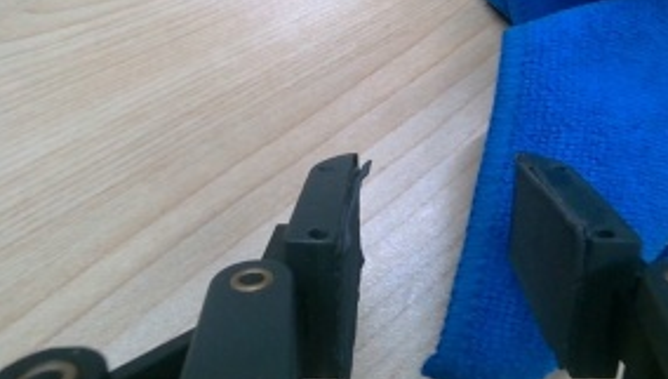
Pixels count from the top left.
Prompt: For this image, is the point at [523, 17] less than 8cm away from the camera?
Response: nope

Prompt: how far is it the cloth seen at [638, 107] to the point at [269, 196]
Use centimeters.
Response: 10cm

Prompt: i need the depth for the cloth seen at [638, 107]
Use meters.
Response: 0.12m

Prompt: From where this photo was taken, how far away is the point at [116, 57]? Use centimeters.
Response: 18cm

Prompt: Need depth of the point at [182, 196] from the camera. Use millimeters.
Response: 153mm

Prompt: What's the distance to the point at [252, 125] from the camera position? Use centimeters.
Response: 16cm

